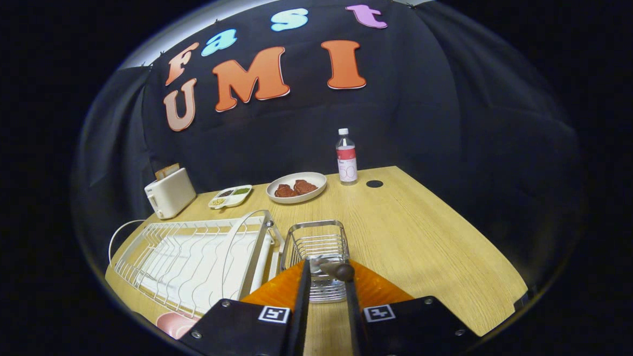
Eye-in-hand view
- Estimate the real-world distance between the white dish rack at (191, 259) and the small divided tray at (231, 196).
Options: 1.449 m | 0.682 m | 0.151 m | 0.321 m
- 0.321 m
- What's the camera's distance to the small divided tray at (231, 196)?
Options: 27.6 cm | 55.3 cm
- 55.3 cm
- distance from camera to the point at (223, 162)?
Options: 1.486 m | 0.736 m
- 0.736 m
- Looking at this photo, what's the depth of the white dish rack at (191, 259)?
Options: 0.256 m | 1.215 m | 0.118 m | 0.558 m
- 0.256 m
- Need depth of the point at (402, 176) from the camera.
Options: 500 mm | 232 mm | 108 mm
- 500 mm
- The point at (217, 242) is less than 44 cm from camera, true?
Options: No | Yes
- Yes
